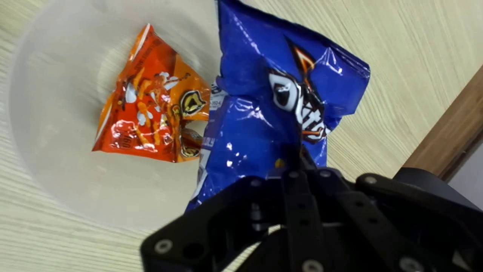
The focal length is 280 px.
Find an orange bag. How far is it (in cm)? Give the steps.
Location: (151, 110)
Endpoints: (143, 156), (173, 49)
Apparent size = sqrt((173 - 143)**2 + (156 - 49)**2) = 111 px
Actual size ~ 10.1 cm
Distance from the camera = focal length * actual size / apparent size = 280 * 10.1 / 111 = 25.5 cm
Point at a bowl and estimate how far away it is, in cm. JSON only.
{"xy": [56, 170], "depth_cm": 26.4}
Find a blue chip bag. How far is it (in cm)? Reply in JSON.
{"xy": [256, 124], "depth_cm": 15.5}
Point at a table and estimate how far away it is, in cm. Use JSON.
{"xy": [400, 75], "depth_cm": 44.9}
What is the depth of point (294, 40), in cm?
14.1
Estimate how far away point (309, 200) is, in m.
0.098
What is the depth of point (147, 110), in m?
0.236
